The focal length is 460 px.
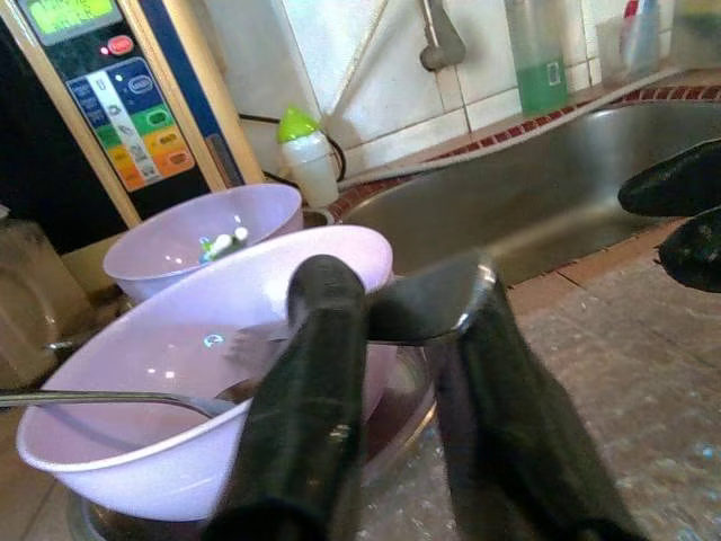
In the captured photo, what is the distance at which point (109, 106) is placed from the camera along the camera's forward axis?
0.39m

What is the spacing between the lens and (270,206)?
1.209 feet

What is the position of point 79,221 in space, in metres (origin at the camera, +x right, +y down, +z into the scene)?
(-0.264, -0.045, 0.418)

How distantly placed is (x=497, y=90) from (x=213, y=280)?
538mm

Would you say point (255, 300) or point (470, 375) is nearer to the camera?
point (470, 375)

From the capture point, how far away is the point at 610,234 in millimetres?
566

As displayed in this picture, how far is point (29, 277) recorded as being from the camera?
1.096 ft

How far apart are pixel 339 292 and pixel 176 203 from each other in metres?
0.39

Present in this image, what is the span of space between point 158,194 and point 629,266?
1.274ft

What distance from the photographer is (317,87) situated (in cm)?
57.9

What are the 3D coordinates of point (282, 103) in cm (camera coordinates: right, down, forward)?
(-10.3, -21.2, 57.7)

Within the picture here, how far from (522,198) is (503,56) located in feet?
0.67

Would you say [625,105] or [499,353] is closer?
[499,353]

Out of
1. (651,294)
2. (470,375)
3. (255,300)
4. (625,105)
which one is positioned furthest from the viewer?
(625,105)

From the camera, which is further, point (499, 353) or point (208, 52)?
point (208, 52)

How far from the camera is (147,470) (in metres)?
0.12

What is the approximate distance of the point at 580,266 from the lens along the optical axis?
245mm

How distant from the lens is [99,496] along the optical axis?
0.431 feet

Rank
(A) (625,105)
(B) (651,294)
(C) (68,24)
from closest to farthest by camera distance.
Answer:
(B) (651,294)
(C) (68,24)
(A) (625,105)

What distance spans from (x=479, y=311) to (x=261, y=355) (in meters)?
0.17

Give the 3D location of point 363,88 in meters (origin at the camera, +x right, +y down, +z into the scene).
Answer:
(0.000, -0.237, 0.592)

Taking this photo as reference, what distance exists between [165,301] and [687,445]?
225 mm

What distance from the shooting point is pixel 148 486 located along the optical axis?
0.401 feet
